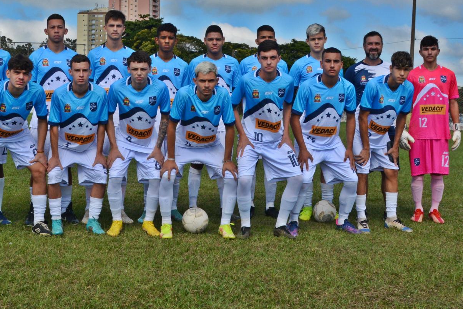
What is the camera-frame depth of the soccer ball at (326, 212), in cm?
604.7
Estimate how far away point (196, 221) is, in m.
5.379
